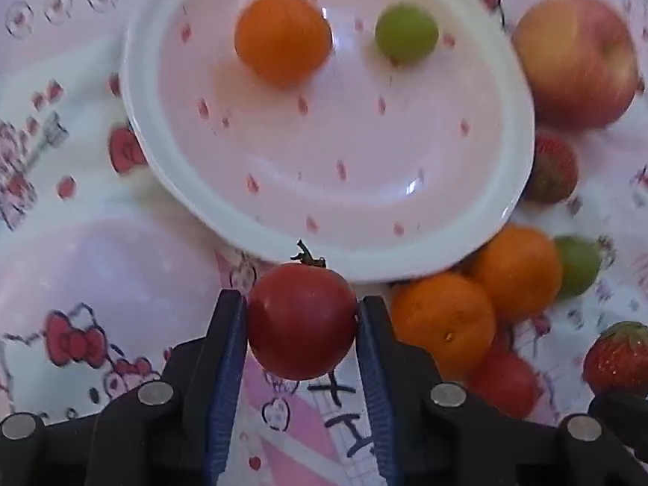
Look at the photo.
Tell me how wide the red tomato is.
0.032 metres
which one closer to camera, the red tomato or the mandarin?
The red tomato
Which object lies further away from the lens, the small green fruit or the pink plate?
The small green fruit
